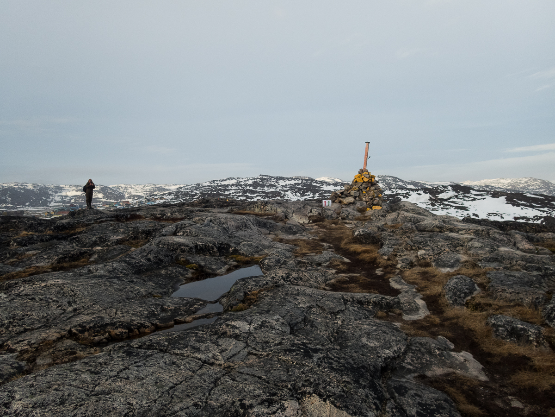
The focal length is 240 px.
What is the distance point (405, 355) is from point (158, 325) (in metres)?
10.3

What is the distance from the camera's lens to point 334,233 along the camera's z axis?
1251 inches

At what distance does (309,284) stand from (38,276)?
15.3m

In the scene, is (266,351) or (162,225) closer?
(266,351)

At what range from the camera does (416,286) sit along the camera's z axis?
50.9 feet

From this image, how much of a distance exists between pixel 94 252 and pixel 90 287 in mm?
9128

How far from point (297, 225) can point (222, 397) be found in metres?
28.6

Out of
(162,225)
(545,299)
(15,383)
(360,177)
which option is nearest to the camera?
(15,383)

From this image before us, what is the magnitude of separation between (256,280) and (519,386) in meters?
11.4

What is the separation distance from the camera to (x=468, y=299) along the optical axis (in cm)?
1287

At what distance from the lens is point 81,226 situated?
27.5 metres

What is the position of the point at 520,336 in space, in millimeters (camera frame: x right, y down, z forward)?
(9488, 4992, 9516)

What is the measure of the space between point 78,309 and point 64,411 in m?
7.18

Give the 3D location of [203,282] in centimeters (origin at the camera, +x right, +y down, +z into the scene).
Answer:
(-496, 499, 1639)

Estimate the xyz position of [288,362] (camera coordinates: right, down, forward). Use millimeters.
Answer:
(358, 4850, 7711)

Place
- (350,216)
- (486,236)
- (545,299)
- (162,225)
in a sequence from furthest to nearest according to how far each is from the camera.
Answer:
(350,216), (162,225), (486,236), (545,299)

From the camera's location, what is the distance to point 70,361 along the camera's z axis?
308 inches

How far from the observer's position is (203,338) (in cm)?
867

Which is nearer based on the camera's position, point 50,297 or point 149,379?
point 149,379

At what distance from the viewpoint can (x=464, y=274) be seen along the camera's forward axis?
15.4m

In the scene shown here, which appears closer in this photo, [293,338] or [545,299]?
[293,338]

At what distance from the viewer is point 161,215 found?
117 ft

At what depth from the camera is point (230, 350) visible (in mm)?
8305
